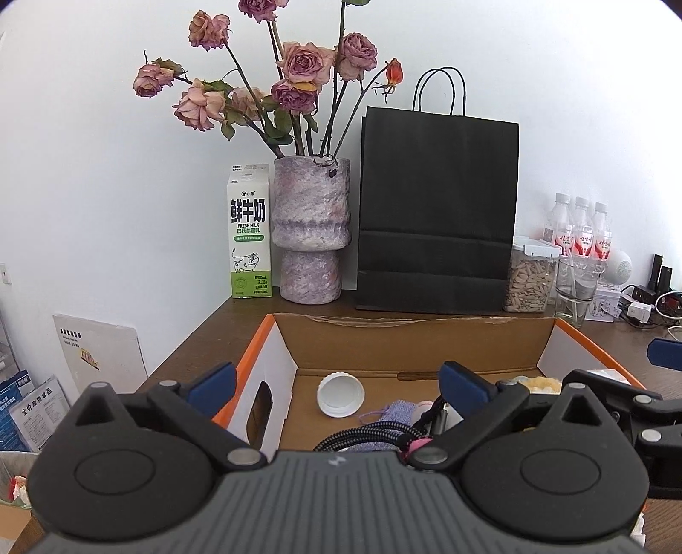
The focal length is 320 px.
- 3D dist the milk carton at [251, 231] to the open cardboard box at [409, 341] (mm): 336
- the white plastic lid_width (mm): 44
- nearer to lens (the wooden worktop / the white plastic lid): white plastic lid
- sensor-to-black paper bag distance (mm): 473
